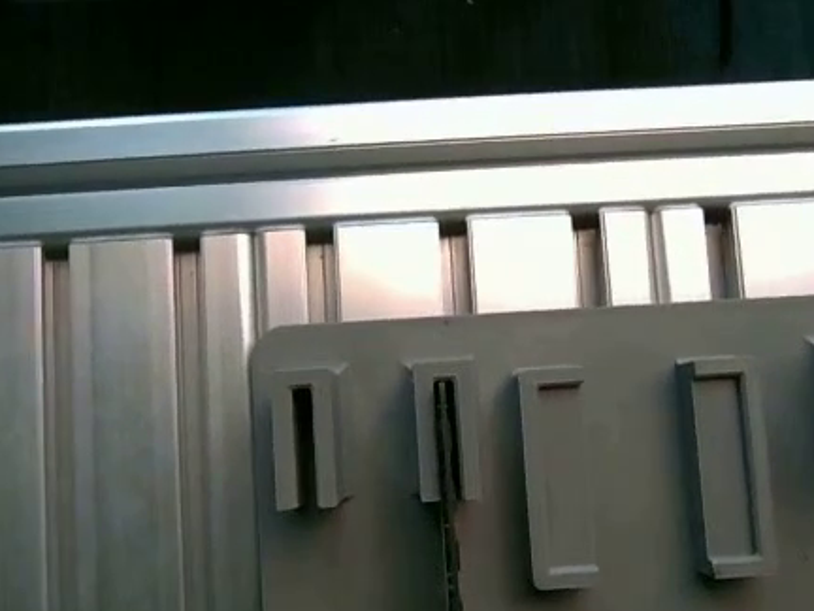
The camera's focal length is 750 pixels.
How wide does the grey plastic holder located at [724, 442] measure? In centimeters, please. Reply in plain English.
Probably around 2.0 cm.

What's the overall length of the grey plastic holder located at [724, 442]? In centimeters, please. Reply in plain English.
I'd put the grey plastic holder located at [724, 442] at 5.8 cm.

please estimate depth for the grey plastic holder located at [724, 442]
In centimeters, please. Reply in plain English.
The camera is 20.0 cm from the grey plastic holder located at [724, 442].

